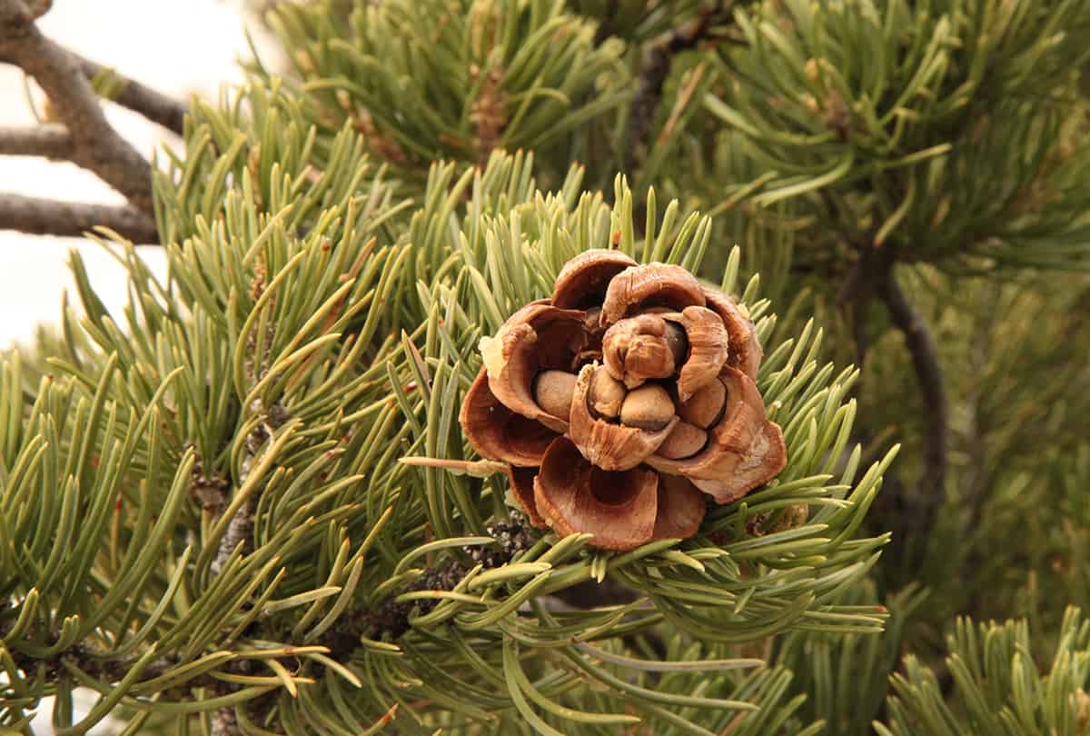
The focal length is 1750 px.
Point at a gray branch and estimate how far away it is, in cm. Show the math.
Pixel: (142, 98)
Edges: (72, 54), (184, 125)
Span in pixels = √((184 − 72)² + (125 − 54)²) = 133 px
Physical span ≈ 3.2 cm
Depth = focal length × physical span / span in pixels = 1750 × 3.2 / 133 = 42.1 cm
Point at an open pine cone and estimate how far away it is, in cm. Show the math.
Pixel: (622, 402)
Edges: (472, 385), (779, 431)
Span in pixels = √((779 − 472)² + (431 − 385)²) = 310 px
Physical span ≈ 4.9 cm
Depth = focal length × physical span / span in pixels = 1750 × 4.9 / 310 = 27.7 cm
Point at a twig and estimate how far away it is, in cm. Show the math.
Pixel: (931, 402)
Edges: (892, 267), (928, 529)
Span in pixels = √((928 − 892)² + (529 − 267)²) = 264 px
Physical span ≈ 7.5 cm
Depth = focal length × physical span / span in pixels = 1750 × 7.5 / 264 = 49.7 cm
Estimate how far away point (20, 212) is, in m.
0.383
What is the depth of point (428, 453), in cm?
28.2
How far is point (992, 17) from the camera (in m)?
0.413
